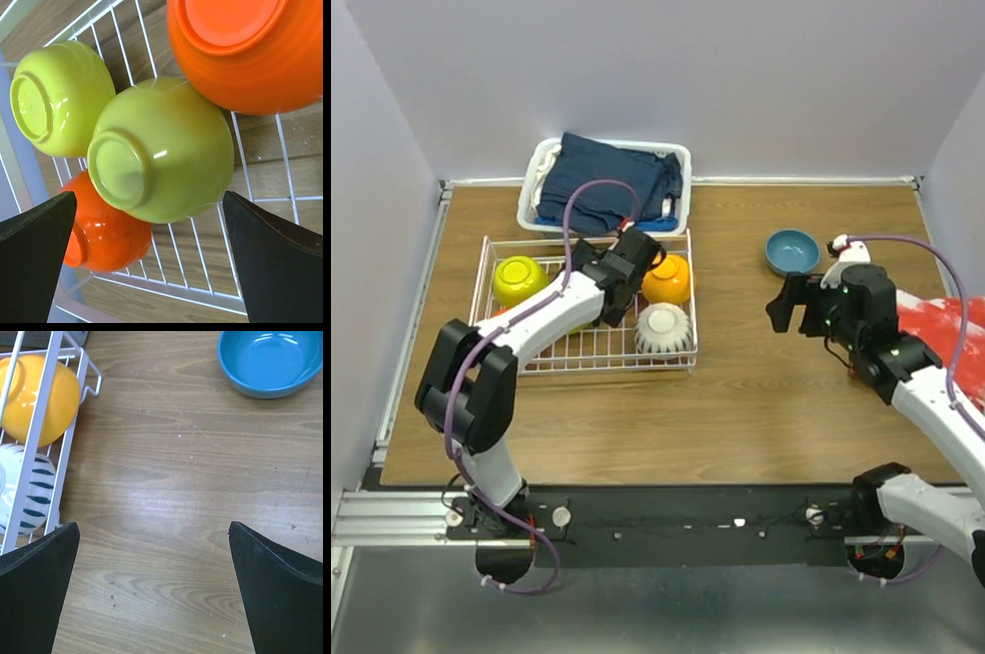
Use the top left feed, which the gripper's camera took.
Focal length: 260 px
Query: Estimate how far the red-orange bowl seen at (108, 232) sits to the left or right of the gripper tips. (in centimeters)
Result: left by 3.8
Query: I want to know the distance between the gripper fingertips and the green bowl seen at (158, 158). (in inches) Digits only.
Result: 0.9
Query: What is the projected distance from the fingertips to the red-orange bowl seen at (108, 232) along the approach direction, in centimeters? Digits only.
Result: 1.9
